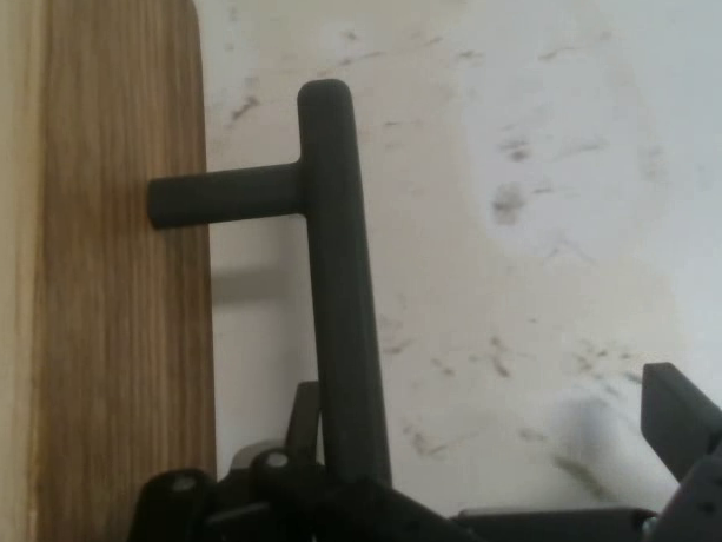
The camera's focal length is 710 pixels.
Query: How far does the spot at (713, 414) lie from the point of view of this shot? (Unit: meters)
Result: 0.145
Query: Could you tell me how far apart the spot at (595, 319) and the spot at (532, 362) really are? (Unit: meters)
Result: 0.025
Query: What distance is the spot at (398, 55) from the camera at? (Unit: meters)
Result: 0.268
